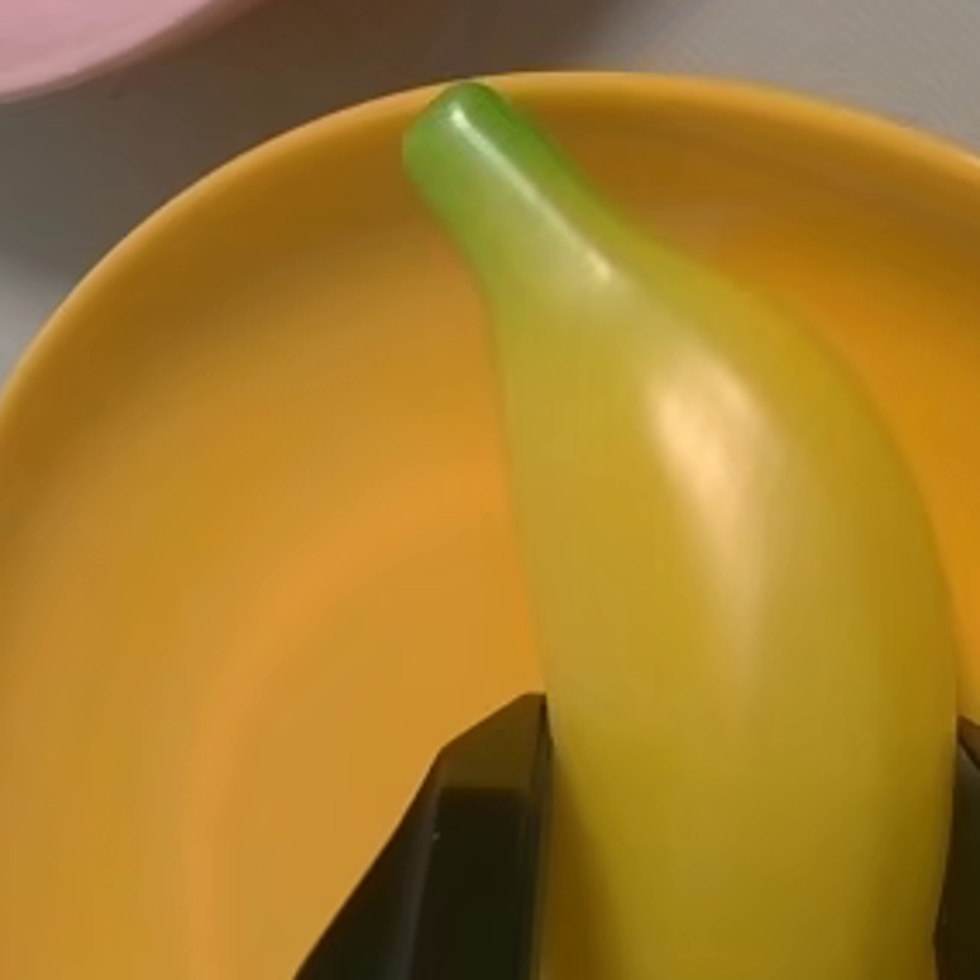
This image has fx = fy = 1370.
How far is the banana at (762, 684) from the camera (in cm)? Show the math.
Physical size ≈ 3.4 cm
Edge pixels: (550, 706), (957, 664)
Apparent size = √((957 − 550)² + (706 − 664)²) = 409 px
Depth = focal length × physical size ÷ apparent size = 1370 × 3.4 ÷ 409 = 11.4 cm
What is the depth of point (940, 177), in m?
0.114
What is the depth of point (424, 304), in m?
0.148
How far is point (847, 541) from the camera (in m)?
0.105
